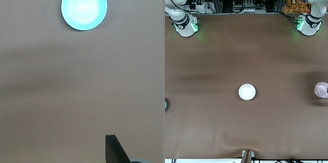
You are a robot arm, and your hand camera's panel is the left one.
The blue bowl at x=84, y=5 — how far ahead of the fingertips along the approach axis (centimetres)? The blue bowl at x=84, y=5 lies ahead of the gripper tips, along the gripper axis, by 39.7 cm.
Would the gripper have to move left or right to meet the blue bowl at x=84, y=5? Relative to my fingers, the blue bowl at x=84, y=5 is on my right.
